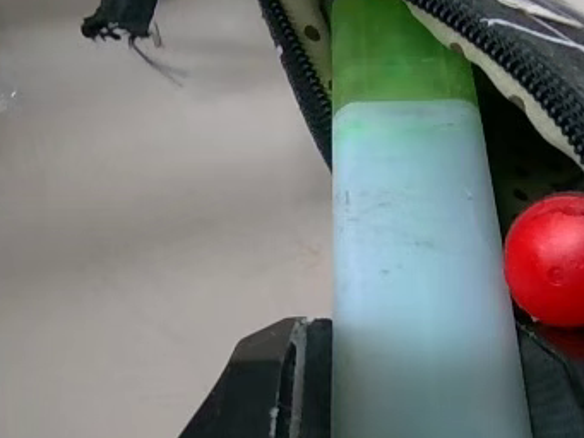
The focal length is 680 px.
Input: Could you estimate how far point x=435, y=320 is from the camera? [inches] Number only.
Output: 3.5
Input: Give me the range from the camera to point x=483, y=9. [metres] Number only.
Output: 0.120
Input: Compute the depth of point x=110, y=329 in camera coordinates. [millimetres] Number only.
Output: 211
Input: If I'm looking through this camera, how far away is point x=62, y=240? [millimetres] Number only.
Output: 232
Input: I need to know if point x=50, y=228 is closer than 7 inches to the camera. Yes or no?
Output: no
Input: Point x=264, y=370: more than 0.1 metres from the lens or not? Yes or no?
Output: no
